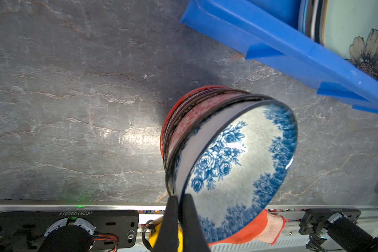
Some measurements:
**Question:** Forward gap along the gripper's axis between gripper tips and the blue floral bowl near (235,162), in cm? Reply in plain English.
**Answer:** The remaining forward travel before the fingers are even with the blue floral bowl near (235,162) is 6.1 cm.

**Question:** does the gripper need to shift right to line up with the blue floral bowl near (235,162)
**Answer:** Yes

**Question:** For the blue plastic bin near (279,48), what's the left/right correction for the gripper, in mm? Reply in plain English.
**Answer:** To line the gripper up with the blue plastic bin near (279,48), it needs to move 87 mm right.

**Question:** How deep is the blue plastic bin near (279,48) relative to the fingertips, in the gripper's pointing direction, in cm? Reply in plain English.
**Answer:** The along-axis distance from the fingertips to the blue plastic bin near (279,48) works out to 6.9 cm.

